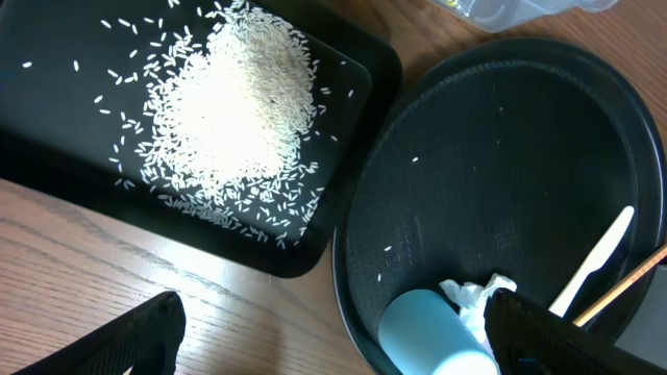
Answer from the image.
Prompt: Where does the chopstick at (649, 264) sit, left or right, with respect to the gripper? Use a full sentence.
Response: To center on the chopstick at (649, 264), the arm must translate right.

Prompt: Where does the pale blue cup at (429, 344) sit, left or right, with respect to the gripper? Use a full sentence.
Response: To center on the pale blue cup at (429, 344), the arm must translate right.

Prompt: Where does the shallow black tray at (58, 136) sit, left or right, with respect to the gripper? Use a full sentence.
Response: To center on the shallow black tray at (58, 136), the arm must translate left.

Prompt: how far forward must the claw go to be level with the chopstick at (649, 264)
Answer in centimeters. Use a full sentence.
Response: The axial distance from the jaws to the chopstick at (649, 264) is 21.5 centimeters.

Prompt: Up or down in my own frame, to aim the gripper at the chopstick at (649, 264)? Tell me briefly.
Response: Go down.

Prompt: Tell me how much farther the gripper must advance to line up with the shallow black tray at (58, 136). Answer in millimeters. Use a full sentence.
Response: Ignoring sideways offset, the shallow black tray at (58, 136) is ahead of the fingertips along the gripper's pointing direction by 156 millimeters.

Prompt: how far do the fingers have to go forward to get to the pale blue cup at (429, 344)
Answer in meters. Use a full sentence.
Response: The pale blue cup at (429, 344) lies ahead of the gripper tips, along the gripper axis, by 0.097 meters.

